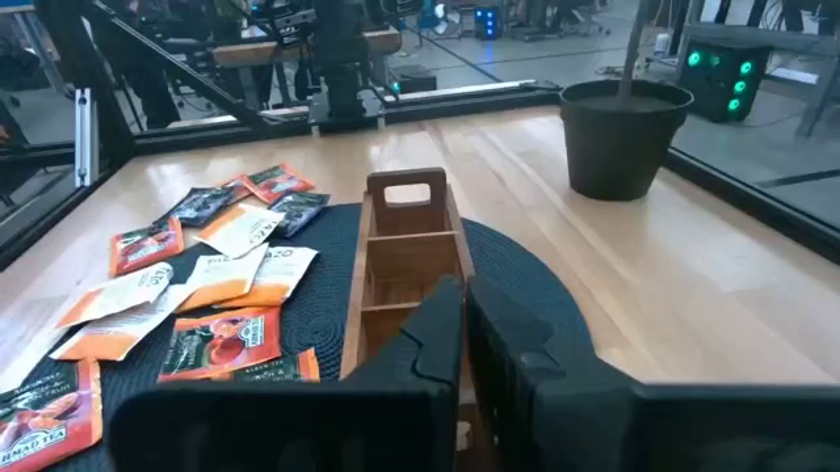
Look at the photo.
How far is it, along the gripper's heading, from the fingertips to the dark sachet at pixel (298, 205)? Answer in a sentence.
Along the gripper's pointing direction, the dark sachet at pixel (298, 205) lies ahead of the fingertips by 35.8 cm.
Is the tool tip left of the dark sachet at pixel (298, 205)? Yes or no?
No.
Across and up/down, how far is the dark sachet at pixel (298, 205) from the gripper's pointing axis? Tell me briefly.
Shift 14.7 cm to the left and 7.9 cm down.
